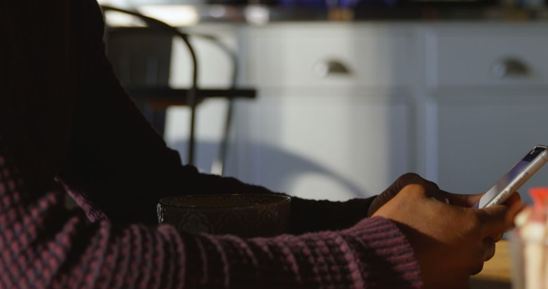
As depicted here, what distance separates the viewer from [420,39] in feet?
7.53

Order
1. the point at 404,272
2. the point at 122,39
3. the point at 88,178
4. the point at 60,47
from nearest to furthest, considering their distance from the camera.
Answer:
the point at 404,272
the point at 60,47
the point at 88,178
the point at 122,39

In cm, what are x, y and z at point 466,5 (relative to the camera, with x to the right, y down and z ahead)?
(65, -47, 252)

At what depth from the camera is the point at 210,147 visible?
234 cm

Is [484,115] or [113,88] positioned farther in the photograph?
[484,115]

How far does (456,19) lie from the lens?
2300 millimetres

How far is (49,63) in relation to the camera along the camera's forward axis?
55 centimetres

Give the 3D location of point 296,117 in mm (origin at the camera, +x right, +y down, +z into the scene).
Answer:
(69, -83, 2294)

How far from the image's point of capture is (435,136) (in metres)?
2.29

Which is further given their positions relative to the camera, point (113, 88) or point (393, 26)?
point (393, 26)

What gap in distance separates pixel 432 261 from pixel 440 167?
187cm

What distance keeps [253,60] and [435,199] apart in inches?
73.4

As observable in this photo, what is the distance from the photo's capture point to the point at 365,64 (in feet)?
7.52

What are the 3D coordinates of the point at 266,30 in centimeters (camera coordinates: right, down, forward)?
(-2, -35, 232)

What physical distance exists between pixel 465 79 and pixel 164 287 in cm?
201

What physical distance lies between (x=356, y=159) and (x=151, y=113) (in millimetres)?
668

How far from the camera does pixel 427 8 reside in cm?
233

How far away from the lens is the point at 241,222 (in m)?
0.50

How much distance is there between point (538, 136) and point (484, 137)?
17 centimetres

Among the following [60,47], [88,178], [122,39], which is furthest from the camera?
[122,39]

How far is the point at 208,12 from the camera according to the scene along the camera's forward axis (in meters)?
2.32

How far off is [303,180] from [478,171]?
1.78 ft

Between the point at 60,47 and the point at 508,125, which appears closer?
the point at 60,47
